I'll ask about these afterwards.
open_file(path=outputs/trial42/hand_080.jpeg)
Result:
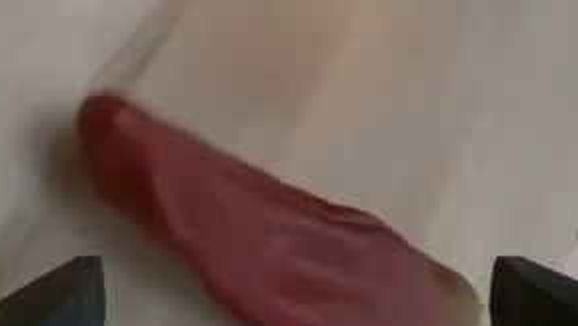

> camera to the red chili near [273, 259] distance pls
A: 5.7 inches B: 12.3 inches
A
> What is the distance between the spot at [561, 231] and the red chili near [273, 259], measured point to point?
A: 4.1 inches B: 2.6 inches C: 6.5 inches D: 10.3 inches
C
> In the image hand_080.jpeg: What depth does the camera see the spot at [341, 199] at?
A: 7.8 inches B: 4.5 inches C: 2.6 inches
A
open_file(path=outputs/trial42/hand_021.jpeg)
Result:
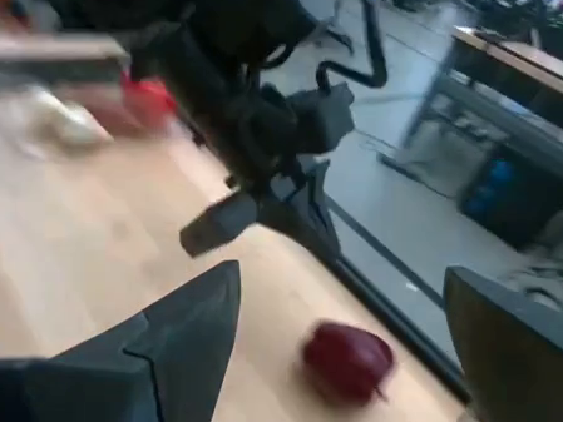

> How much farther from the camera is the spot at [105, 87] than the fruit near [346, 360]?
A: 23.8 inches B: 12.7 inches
B
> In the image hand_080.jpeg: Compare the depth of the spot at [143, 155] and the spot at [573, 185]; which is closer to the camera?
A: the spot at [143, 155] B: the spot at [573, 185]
A
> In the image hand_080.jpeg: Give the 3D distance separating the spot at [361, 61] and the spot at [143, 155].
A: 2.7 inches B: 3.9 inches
B
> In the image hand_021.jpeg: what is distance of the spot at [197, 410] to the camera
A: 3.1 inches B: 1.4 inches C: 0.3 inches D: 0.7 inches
A
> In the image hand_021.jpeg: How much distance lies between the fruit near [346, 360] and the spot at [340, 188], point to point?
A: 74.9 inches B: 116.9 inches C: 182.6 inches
A
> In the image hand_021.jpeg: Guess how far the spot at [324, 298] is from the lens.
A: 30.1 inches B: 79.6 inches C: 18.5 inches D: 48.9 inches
C
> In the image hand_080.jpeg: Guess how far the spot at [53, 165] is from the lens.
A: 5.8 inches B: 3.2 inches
A
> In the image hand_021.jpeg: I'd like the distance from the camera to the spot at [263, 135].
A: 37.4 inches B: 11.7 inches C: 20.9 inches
B
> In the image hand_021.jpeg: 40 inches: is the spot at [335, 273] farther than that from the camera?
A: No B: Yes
A
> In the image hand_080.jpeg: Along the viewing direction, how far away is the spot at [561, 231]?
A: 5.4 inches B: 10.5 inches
B
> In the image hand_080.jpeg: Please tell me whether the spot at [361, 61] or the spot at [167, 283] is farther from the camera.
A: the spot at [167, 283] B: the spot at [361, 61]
B
